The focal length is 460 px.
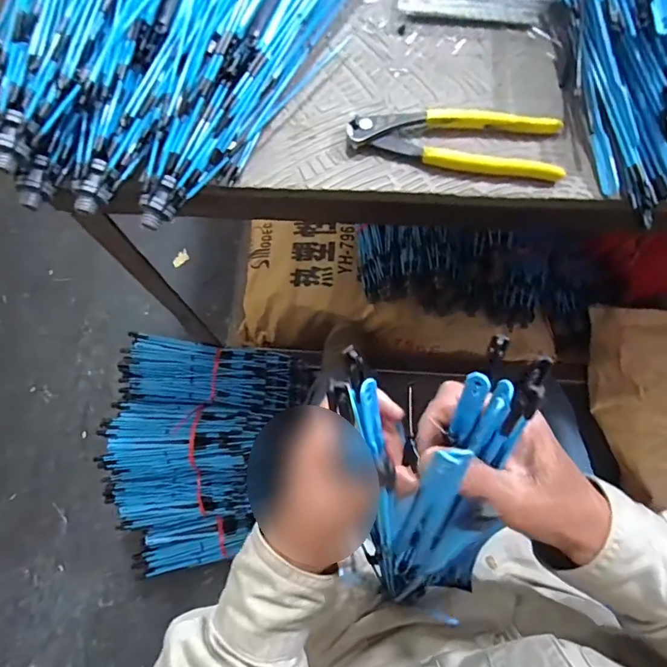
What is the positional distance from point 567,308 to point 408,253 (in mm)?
352

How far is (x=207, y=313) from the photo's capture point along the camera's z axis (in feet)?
3.663

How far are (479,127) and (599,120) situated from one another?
0.088m

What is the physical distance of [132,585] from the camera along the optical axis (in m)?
0.991

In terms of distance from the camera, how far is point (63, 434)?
1.043 m

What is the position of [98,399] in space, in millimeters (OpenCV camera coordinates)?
(-536, 151, 1055)

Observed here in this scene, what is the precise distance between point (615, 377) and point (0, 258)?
1421 mm

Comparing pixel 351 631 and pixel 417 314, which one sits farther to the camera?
pixel 417 314

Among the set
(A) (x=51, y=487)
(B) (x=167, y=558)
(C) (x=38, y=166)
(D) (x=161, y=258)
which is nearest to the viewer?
(C) (x=38, y=166)

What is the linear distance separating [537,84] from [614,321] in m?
0.569

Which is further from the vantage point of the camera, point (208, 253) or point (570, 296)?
point (208, 253)

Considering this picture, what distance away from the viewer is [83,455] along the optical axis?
102.4 centimetres

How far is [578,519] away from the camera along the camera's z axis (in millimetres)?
243

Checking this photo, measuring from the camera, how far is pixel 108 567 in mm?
960

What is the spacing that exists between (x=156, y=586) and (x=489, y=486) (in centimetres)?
104.8

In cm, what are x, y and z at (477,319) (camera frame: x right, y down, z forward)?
(28.7, -2.8, 91.9)

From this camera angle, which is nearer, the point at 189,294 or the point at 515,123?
the point at 515,123

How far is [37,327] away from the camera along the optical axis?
110.7 centimetres

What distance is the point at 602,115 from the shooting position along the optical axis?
352 mm

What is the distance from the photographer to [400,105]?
0.384 meters

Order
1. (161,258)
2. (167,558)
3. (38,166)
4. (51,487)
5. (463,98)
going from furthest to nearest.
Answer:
(161,258), (51,487), (167,558), (463,98), (38,166)

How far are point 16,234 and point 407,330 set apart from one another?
993 millimetres

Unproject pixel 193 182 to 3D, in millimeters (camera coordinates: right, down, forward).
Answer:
(-104, -112, 343)
